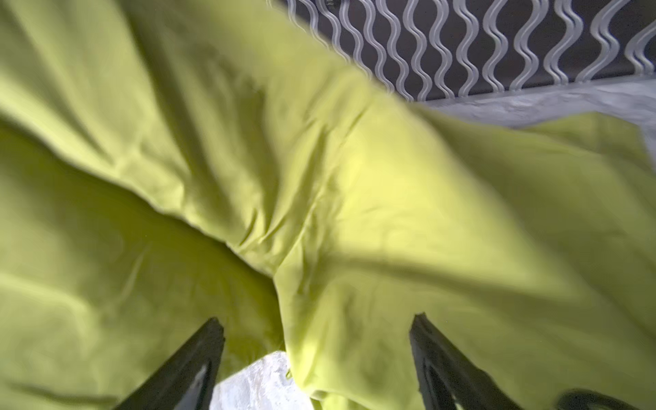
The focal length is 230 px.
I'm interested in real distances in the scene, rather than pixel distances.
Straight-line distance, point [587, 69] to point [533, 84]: 6cm.
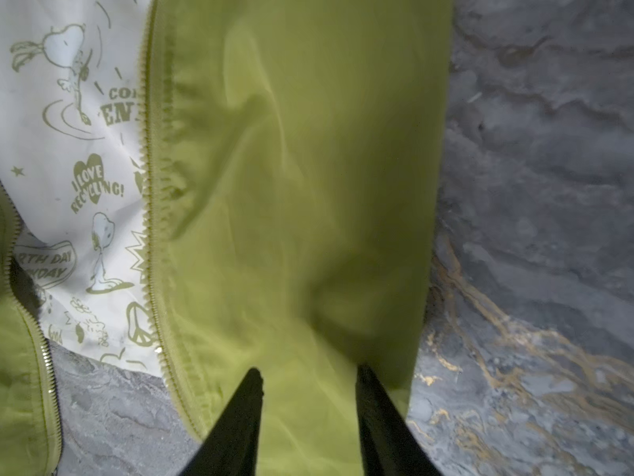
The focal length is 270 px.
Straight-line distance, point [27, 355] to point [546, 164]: 39cm.
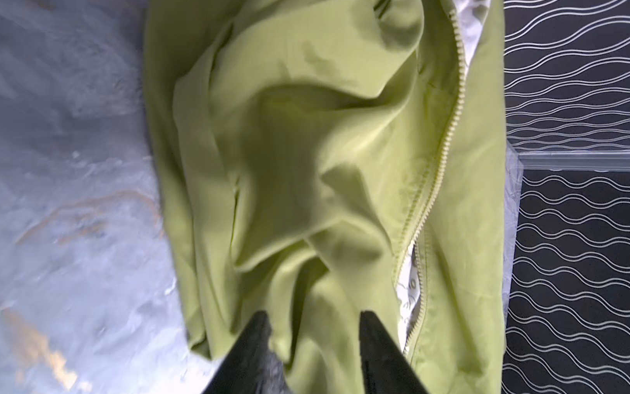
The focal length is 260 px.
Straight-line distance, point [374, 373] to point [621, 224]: 82cm.
